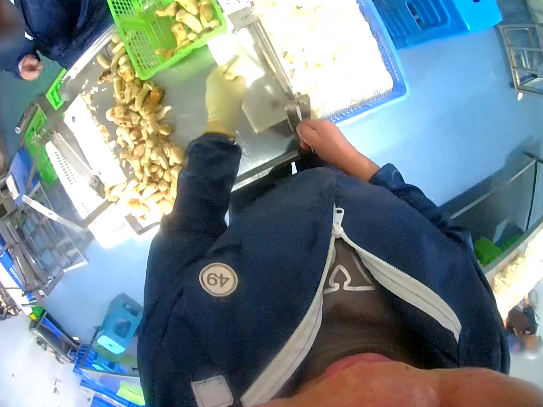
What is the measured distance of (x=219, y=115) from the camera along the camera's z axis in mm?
396

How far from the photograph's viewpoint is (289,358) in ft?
0.411

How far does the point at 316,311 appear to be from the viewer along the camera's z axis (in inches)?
5.64

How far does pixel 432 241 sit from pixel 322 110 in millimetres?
621

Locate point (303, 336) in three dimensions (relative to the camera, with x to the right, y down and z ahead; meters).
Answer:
(0.019, 0.083, 0.131)

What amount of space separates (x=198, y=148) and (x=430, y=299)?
37.1cm

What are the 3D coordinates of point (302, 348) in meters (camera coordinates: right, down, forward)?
(0.019, 0.091, 0.129)

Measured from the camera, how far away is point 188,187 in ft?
1.173

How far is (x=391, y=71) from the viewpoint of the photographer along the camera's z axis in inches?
25.38

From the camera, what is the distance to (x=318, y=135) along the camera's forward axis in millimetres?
402

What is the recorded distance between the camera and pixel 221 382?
0.403 feet

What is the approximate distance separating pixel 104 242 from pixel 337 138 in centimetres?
115.6

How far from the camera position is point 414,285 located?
13.0cm

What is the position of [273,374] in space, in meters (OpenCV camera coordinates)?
(0.000, 0.106, 0.120)

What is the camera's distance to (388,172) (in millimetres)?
361

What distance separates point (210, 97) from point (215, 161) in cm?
14.0
